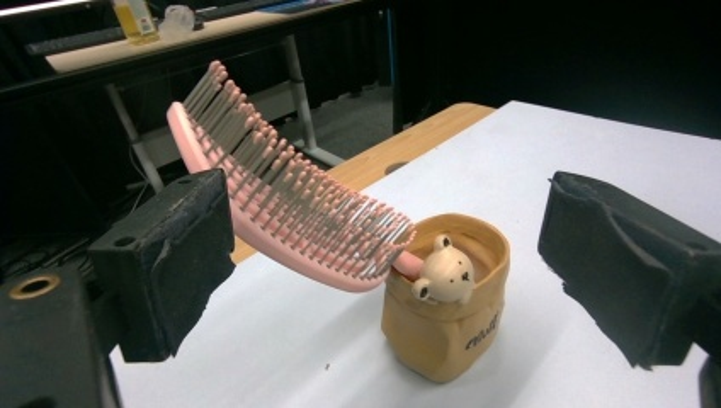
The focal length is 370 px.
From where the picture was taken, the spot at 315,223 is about 14.7 cm away.
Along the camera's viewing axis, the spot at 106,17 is 119.4 cm out.
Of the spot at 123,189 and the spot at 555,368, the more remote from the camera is the spot at 123,189.
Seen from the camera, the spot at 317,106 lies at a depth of 243.5 cm.
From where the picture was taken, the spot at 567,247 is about 8.9 cm away.
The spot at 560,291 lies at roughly 28.6 cm from the camera.
